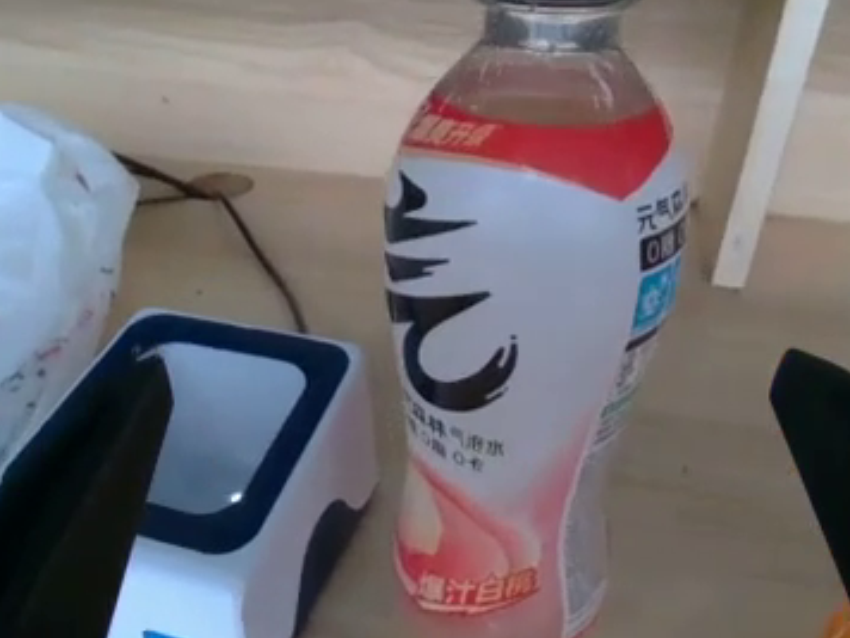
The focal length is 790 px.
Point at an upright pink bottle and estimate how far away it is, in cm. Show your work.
Location: (521, 481)
Edge pixels: (390, 315), (669, 315)
Span in the image = 669 − 390 = 279 px
Real span ≈ 6.0 cm
Distance from the camera = focal length × real span ÷ span in the image = 790 × 6.0 ÷ 279 = 17.0 cm
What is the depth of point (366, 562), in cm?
28.6
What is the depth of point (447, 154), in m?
0.14
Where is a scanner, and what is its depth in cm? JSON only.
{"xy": [220, 498], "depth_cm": 23.4}
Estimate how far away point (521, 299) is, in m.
0.15
